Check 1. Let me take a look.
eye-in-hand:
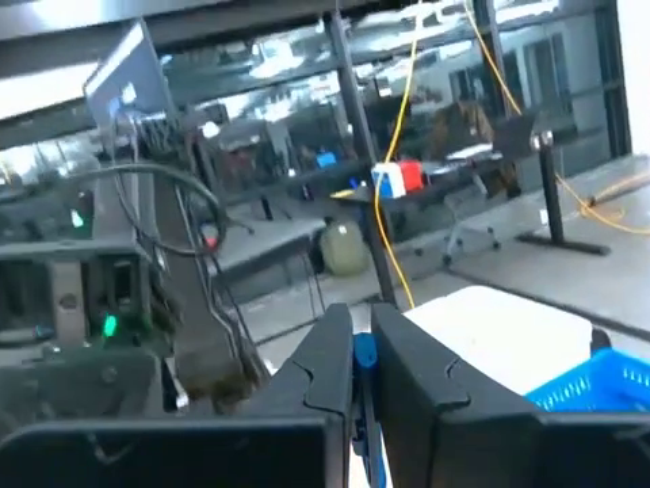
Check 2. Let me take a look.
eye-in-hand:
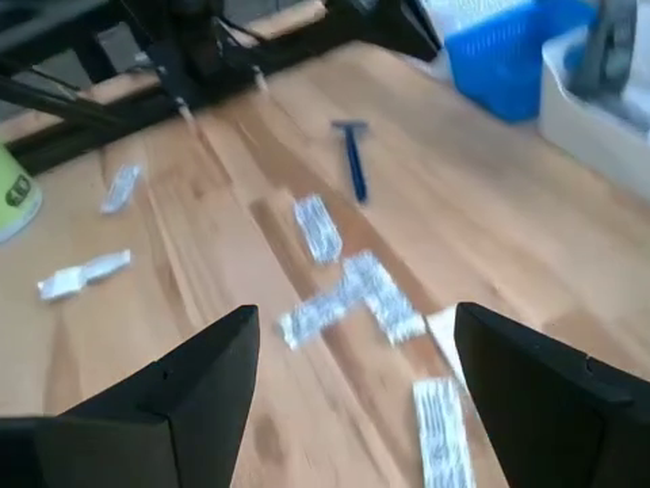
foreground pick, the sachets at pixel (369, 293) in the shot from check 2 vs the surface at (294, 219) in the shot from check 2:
The sachets at pixel (369, 293) in the shot from check 2
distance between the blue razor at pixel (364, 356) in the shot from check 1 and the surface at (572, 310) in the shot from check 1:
8.4 feet
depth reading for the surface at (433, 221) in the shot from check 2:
1.3 feet
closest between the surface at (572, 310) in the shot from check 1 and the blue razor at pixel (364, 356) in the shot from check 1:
The blue razor at pixel (364, 356) in the shot from check 1
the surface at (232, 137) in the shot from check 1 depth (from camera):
10.8 feet
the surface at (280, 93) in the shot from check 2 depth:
1.9 feet
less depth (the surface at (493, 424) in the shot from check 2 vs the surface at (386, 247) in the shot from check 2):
The surface at (493, 424) in the shot from check 2
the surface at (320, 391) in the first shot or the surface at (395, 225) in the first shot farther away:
The surface at (395, 225) in the first shot
